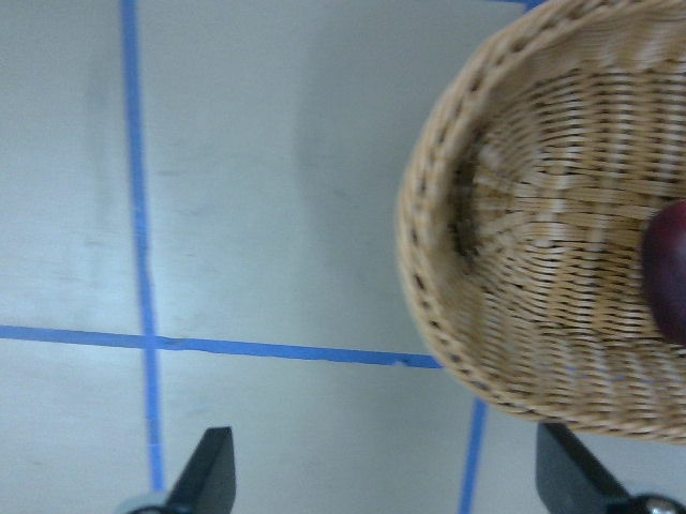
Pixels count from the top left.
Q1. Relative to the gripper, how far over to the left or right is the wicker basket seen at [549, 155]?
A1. 0.113 m right.

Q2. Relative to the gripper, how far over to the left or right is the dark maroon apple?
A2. 0.156 m right.

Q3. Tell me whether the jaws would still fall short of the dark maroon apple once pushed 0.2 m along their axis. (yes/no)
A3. No.

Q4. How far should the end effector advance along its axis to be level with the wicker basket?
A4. 0.160 m.

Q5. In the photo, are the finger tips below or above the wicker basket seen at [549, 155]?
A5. Below.

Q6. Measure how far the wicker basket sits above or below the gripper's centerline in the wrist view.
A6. 0.103 m up.

